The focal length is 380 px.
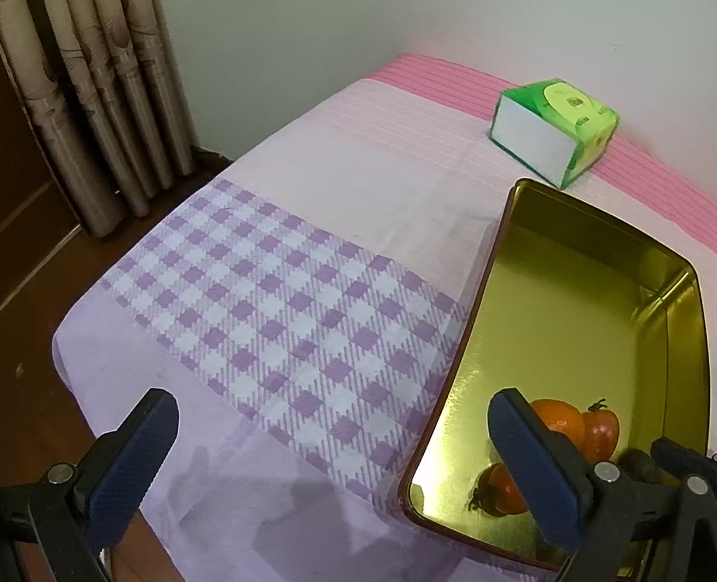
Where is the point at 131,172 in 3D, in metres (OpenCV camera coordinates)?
(-0.620, -0.328, 0.874)

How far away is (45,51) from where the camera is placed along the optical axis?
1.614 feet

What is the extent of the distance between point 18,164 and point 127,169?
0.342 metres

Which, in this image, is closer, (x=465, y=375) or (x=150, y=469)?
(x=150, y=469)

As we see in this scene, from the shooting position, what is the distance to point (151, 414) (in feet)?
0.278

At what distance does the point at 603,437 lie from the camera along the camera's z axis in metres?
0.169

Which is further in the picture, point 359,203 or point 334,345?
point 359,203

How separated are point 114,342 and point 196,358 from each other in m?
0.066

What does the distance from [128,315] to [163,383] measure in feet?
0.205

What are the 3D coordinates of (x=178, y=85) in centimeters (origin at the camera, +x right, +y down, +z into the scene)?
(-49.0, -57.0, 85.5)

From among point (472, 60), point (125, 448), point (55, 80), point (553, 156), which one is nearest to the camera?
point (125, 448)

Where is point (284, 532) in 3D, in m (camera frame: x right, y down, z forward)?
(-0.036, 0.124, 0.164)

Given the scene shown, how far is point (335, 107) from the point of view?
1.262 feet

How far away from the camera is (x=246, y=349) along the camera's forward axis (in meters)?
0.223

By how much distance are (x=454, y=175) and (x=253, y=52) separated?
601 mm

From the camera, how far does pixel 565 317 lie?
24.1 centimetres

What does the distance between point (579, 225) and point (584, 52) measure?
308mm

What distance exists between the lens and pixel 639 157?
382mm

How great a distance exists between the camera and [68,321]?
0.225 m

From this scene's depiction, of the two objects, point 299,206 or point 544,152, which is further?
point 544,152

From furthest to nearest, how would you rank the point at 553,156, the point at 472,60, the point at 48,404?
the point at 48,404, the point at 472,60, the point at 553,156

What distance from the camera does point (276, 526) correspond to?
0.165 m

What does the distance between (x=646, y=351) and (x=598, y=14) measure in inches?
15.88
